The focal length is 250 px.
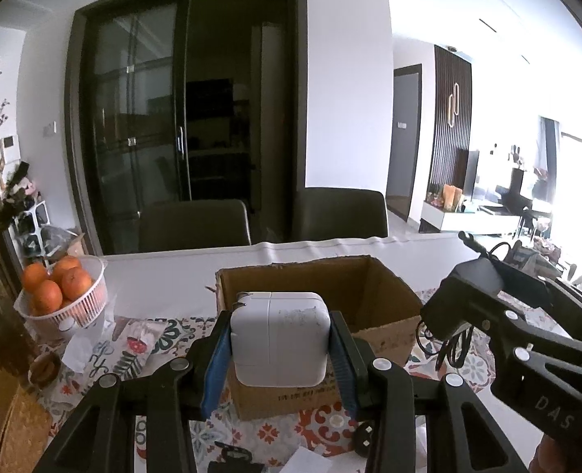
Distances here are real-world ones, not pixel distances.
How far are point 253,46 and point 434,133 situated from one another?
7.041 feet

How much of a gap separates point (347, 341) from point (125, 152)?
1.751m

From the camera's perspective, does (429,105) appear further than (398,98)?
No

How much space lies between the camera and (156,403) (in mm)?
51

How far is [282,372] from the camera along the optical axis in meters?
0.102

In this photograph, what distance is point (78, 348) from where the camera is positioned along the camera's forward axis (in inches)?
8.67

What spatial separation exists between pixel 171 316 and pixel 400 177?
372.5 cm

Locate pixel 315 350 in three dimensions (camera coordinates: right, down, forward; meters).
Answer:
(0.011, 0.049, 0.100)

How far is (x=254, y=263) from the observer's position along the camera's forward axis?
2.089ft

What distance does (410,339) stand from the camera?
0.825ft

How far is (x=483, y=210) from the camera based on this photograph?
254.5 centimetres

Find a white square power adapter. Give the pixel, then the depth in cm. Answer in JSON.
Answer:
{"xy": [280, 338], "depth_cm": 9.7}

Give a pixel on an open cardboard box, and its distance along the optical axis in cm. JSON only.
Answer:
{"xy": [385, 299], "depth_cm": 32.7}

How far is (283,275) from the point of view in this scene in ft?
1.118

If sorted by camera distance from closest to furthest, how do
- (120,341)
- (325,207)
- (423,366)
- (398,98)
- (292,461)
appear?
(292,461) < (120,341) < (423,366) < (325,207) < (398,98)

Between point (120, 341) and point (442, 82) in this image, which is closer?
point (120, 341)

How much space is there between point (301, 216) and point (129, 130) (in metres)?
1.276

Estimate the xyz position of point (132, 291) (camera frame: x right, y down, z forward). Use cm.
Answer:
(-37.6, 12.5, 49.9)

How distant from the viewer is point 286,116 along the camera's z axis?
154.3 cm

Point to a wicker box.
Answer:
[1, 425]
